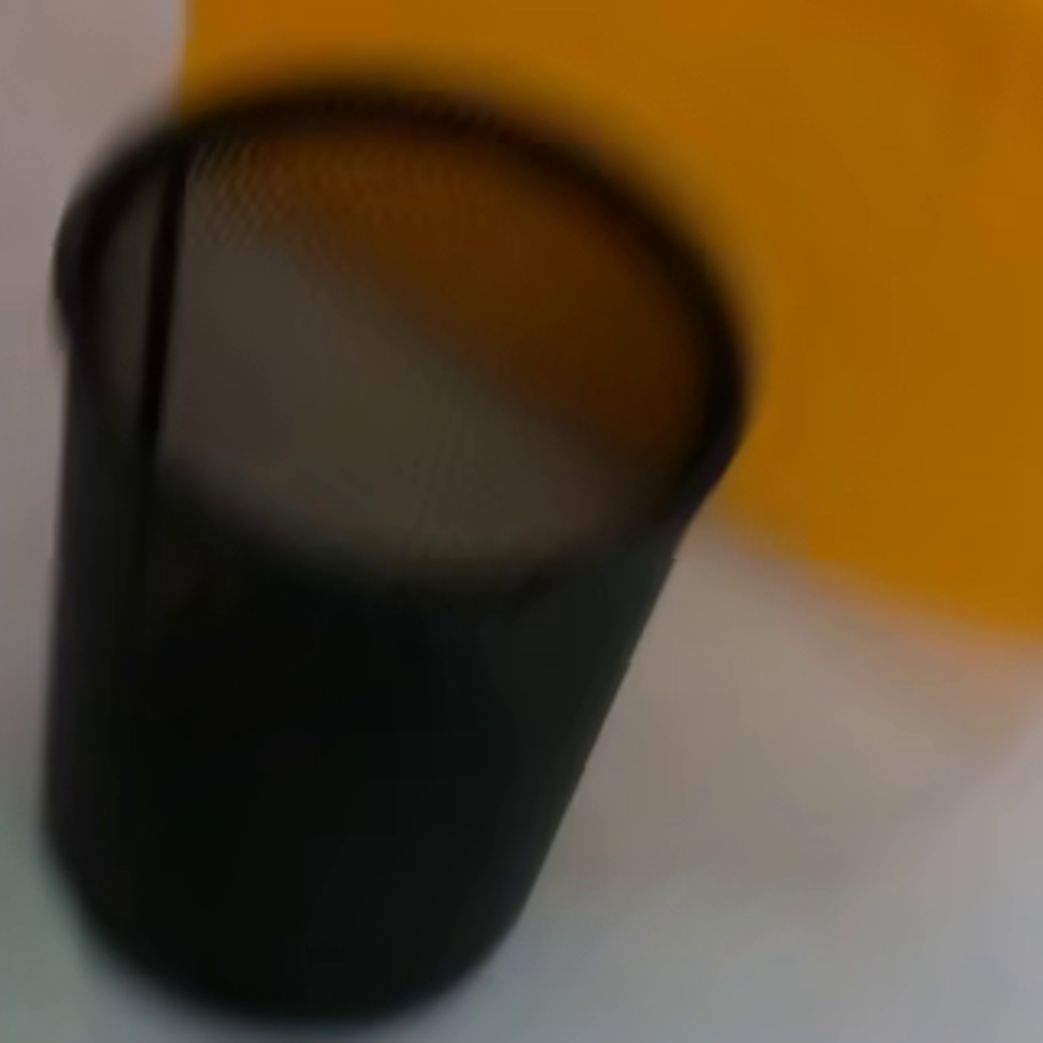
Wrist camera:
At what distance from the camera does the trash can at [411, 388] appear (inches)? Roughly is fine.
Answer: Around 11 in.
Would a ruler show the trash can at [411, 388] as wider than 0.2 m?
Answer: No.
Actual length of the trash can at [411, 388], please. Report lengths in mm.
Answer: Around 127 mm.
